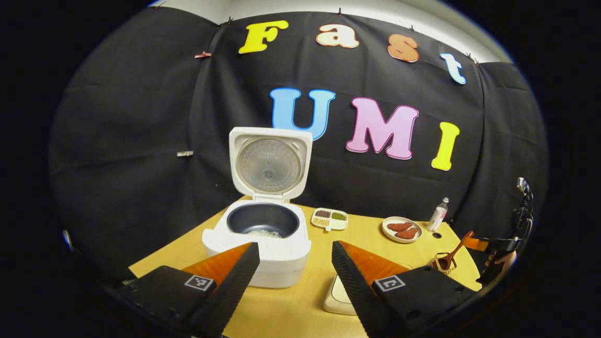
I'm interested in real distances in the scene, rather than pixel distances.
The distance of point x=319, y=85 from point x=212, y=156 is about 728 millimeters.
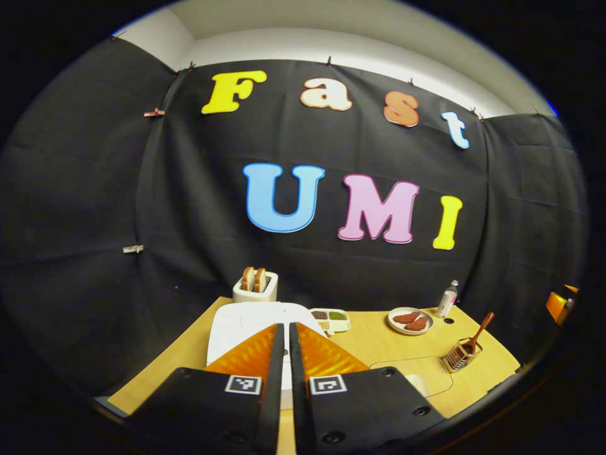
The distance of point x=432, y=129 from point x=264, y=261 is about 1075 millimeters.
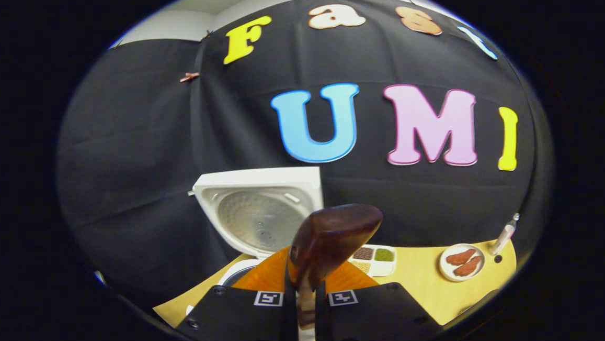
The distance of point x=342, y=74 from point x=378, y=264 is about 729 millimeters.
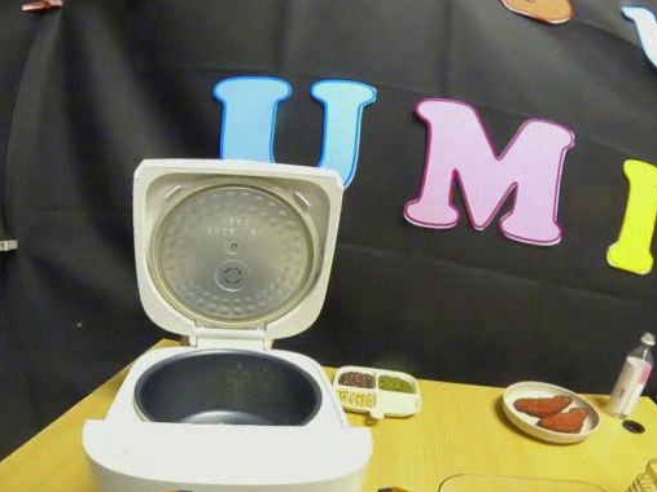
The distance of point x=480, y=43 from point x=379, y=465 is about 882 millimeters.
